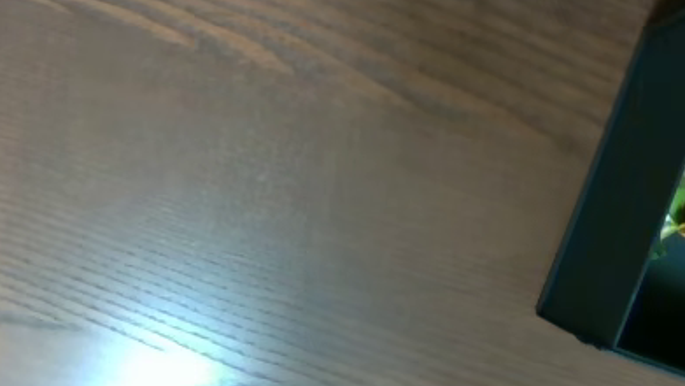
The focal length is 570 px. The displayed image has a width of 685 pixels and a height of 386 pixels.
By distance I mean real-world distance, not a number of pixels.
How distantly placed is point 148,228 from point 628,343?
0.30m

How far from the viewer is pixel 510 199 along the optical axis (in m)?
0.35

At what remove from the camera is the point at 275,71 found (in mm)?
341

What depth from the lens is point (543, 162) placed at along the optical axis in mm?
350

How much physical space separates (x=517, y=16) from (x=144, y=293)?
0.910ft

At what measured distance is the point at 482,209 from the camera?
1.139 feet

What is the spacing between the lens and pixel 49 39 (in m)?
0.33

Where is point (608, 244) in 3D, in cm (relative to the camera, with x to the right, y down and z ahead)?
(14.0, 2.8, 30.6)

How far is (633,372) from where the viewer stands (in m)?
0.35

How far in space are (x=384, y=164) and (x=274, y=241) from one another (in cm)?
8.0

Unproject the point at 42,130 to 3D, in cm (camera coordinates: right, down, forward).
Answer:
(-17.9, -3.7, 33.3)

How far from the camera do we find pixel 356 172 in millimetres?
343

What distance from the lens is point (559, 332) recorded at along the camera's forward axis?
349 mm

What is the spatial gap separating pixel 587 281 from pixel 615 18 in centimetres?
15.9

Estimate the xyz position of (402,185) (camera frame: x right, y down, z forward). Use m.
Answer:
(0.035, -0.004, 0.345)

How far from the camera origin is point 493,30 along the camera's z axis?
34.8 centimetres

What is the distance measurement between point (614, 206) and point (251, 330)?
8.53 inches

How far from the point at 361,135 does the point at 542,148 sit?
108mm
